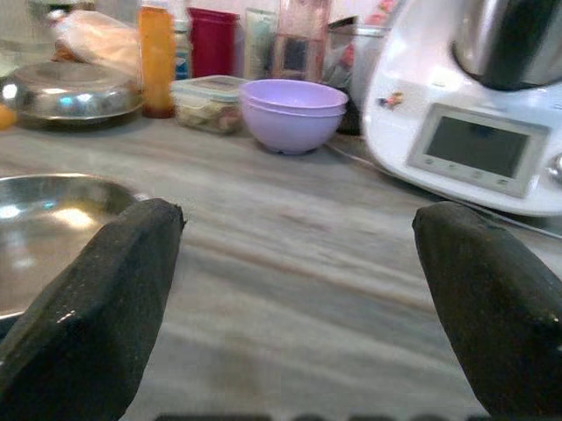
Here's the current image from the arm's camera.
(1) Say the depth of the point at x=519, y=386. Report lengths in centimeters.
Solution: 6.1 centimeters, roughly.
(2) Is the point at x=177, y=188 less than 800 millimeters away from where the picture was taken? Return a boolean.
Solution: True
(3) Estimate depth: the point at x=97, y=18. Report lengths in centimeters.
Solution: That's 58.3 centimeters.
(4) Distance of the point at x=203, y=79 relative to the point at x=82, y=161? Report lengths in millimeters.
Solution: Just about 262 millimeters.
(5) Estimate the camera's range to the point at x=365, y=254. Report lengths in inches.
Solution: Looks like 11.4 inches.
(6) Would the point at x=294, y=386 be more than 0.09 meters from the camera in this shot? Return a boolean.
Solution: True
